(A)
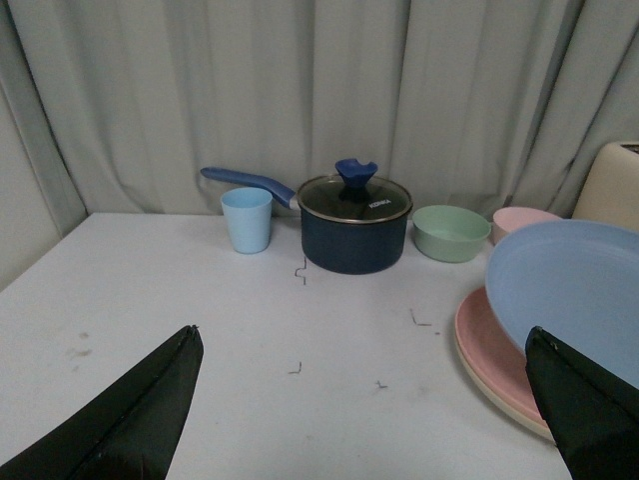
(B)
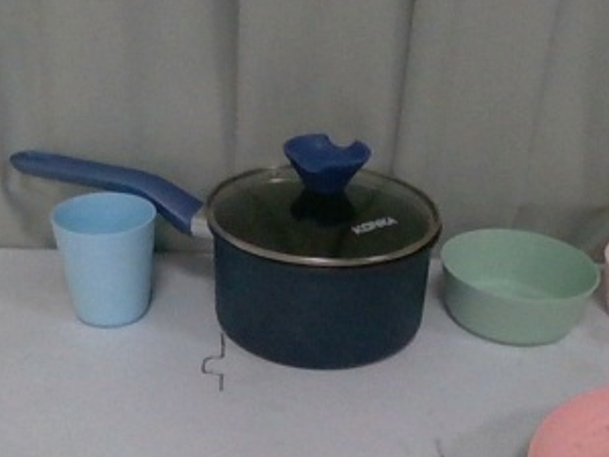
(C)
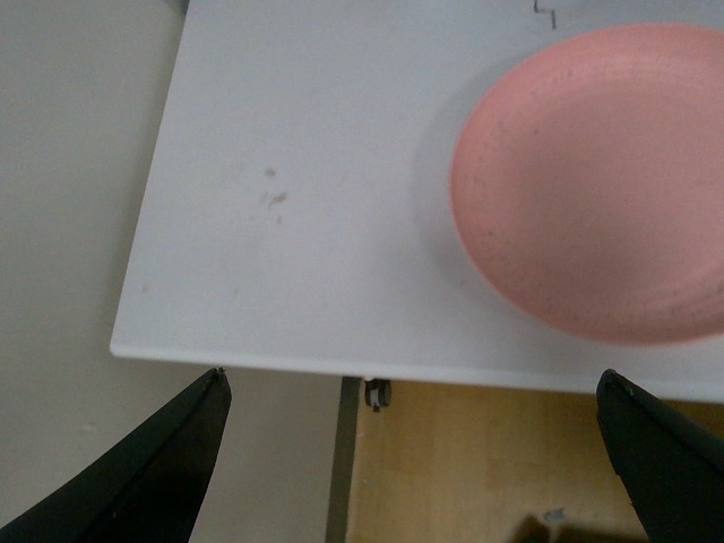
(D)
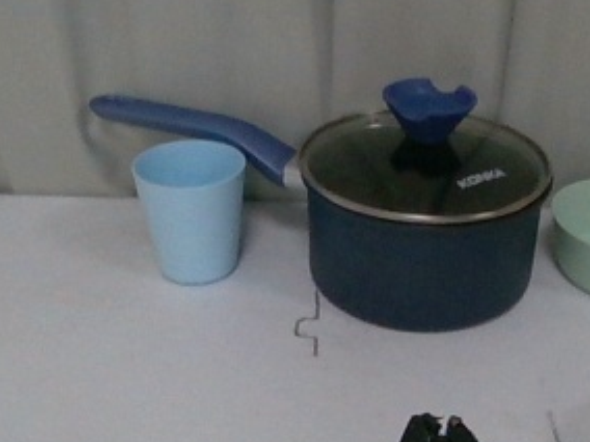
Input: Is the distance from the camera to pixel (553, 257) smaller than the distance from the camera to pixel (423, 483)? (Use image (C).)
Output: yes
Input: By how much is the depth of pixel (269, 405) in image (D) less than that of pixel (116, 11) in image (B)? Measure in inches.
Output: 4.3 inches
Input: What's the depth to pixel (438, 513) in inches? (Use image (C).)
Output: 40.2 inches
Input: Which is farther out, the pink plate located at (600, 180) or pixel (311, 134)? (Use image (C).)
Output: pixel (311, 134)
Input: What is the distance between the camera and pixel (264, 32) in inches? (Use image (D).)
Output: 23.6 inches
